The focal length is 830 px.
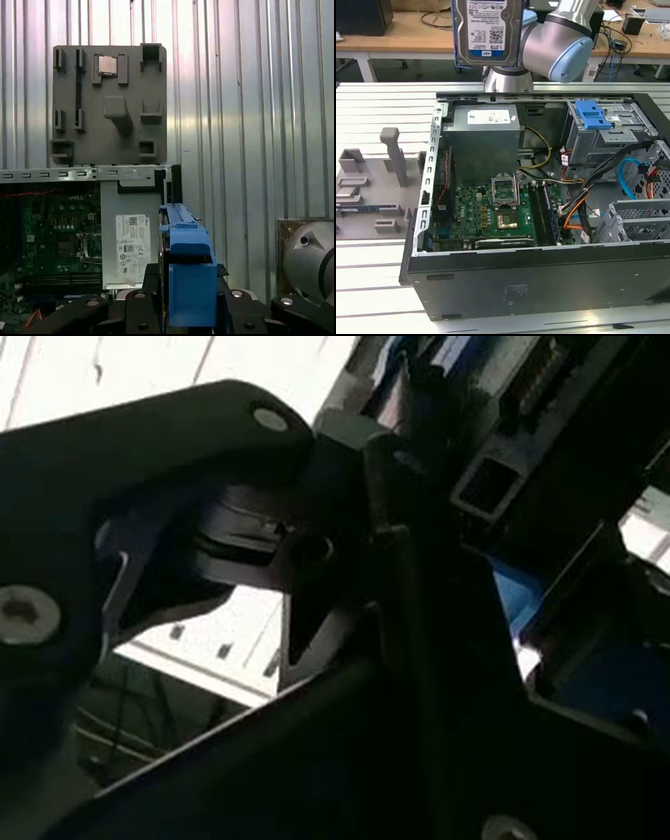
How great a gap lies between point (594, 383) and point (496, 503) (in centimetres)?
2.4

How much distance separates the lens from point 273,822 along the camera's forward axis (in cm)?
6.8

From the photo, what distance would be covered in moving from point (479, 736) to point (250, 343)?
479 millimetres

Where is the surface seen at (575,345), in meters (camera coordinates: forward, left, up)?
(0.115, -0.035, 0.035)

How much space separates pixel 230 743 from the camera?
73 millimetres

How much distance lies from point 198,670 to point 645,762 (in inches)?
25.12

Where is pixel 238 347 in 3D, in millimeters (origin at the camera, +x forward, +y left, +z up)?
(523, 61, 153)

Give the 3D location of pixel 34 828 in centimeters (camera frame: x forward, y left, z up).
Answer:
(6.9, 2.3, -1.8)

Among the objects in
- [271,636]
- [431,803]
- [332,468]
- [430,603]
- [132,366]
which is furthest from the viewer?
[271,636]

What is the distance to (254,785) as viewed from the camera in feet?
0.231

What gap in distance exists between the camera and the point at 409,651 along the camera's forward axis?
8.4 centimetres

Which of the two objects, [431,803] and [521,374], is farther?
[521,374]

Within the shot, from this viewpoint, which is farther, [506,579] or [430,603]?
[506,579]

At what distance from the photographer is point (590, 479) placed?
123mm

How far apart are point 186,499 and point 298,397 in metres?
0.454

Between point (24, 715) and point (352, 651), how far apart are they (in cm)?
3.8

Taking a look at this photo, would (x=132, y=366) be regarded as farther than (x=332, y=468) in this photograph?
Yes

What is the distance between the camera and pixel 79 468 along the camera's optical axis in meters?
0.088

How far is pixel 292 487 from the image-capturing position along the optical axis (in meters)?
0.110

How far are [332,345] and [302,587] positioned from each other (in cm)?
42.7

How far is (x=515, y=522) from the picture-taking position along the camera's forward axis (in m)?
0.128

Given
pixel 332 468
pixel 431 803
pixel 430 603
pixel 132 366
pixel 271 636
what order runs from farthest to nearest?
pixel 271 636
pixel 132 366
pixel 332 468
pixel 430 603
pixel 431 803

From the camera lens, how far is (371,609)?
94mm
